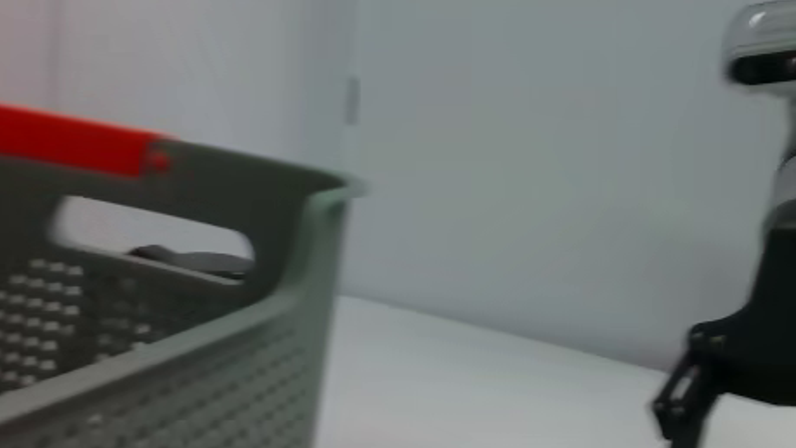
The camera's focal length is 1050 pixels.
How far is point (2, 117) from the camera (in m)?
0.530
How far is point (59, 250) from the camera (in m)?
0.527
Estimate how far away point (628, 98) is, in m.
0.917
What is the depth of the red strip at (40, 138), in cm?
51.4
